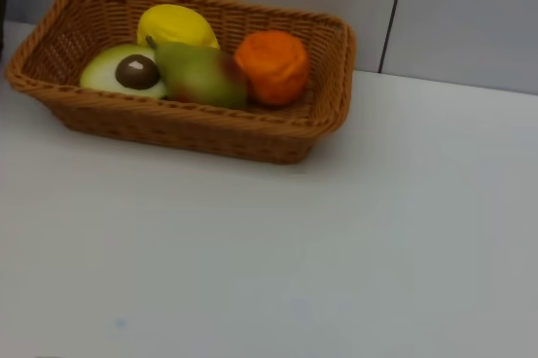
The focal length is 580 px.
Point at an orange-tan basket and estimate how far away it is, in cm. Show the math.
Pixel: (193, 131)
Edges: (19, 46), (351, 96)
Size in the image = sqrt((351 - 19)^2 + (96 - 46)^2) = 336 px
Physical size: about 29.7 cm
Distance from the camera = focal length * physical size / size in the image = 580 * 29.7 / 336 = 51.3 cm
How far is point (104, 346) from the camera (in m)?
0.410
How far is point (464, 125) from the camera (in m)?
0.619
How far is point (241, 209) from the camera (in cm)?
51.1
